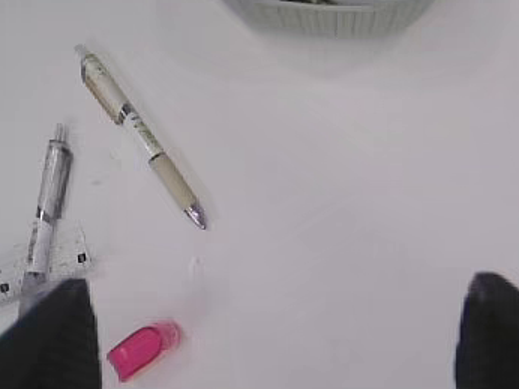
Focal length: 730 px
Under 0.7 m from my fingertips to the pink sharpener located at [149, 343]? yes
